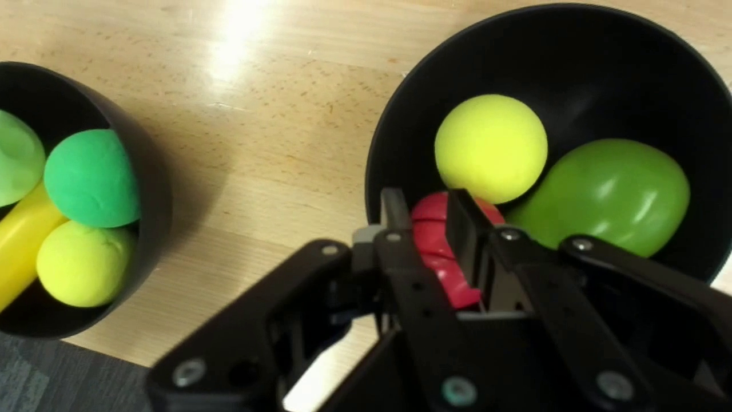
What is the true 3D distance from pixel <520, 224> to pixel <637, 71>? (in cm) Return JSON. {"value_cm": 9.7}
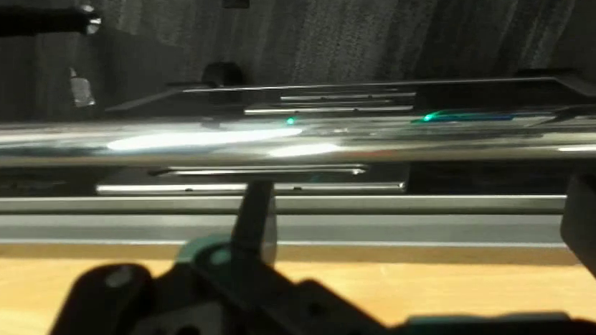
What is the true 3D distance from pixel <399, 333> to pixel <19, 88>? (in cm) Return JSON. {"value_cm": 131.3}
